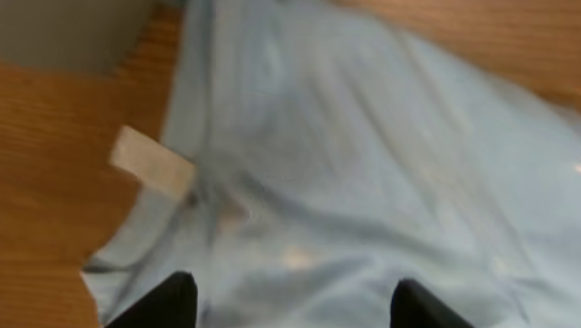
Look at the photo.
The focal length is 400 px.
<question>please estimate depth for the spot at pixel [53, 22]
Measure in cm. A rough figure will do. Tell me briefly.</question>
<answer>About 16 cm.</answer>
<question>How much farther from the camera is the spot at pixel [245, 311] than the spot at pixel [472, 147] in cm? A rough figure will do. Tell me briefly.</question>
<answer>About 4 cm.</answer>
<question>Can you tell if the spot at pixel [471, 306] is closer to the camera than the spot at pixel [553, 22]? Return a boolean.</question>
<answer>false</answer>
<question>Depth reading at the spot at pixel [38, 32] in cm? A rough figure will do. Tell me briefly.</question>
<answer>16 cm.</answer>
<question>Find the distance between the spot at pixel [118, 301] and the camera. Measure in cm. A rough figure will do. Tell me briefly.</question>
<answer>I'd estimate 27 cm.</answer>
